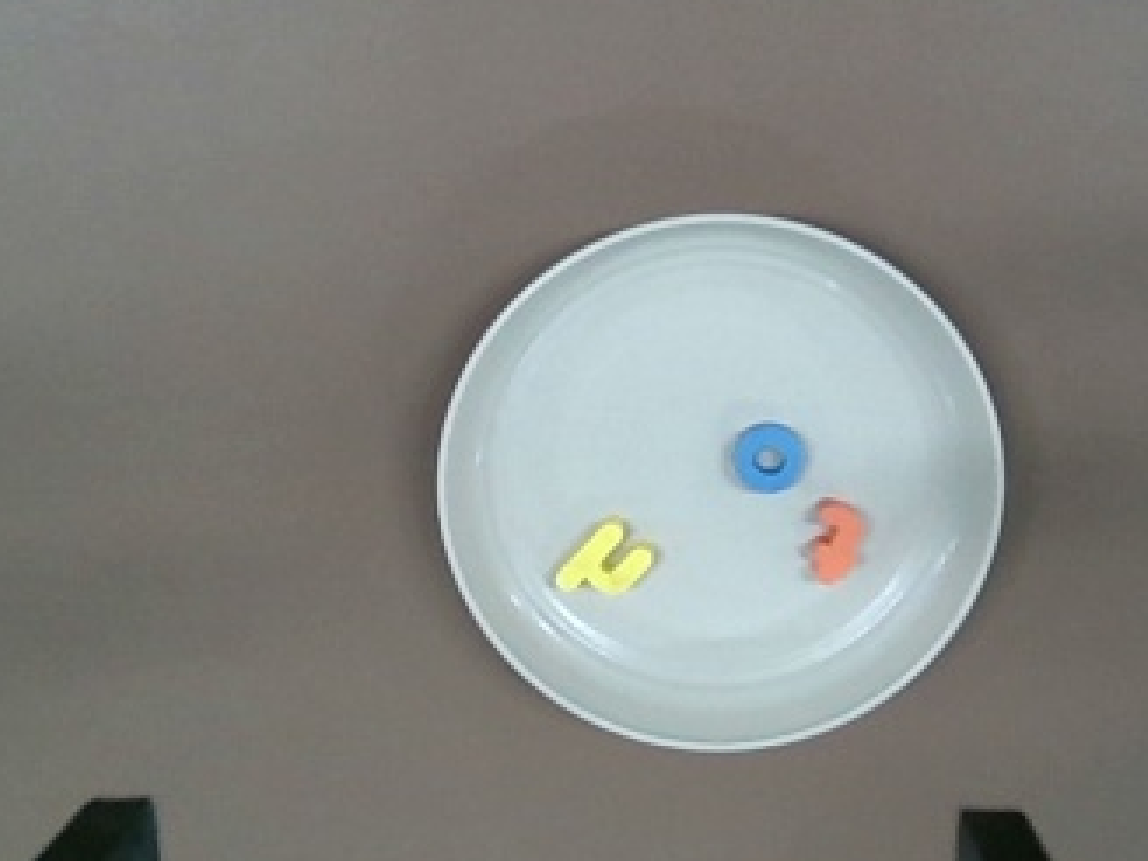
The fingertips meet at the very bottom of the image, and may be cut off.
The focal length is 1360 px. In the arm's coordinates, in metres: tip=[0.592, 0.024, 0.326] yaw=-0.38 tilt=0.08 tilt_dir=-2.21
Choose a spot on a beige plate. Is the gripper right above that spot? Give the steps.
Beige plate: pixel (656, 372)
Spot straight below the gripper: (639, 333)
Offset right in the image ~ 0.006 m
Offset up in the image ~ -0.015 m
Image right, in the arm's axes = (cos(yaw), sin(yaw)) = (cos(-0.38), sin(-0.38)) = (0.929, -0.371)
Image up, in the arm's axes = (-sin(yaw), cos(yaw)) = (0.371, 0.929)
Move = offset right * image right + offset up * image up = 0.006 * (0.929, -0.371) + (-0.015) * (0.371, 0.929) = (0.000, -0.016) m
Goal = tip + move = (0.592, 0.024) + (0.000, -0.016) = (0.592, 0.008) m
Distance to move = sqrt(0.000**2 + (-0.016)**2) = 0.016 m
Lined up (within 0.02 m)? 0.016 < 0.02, so yes
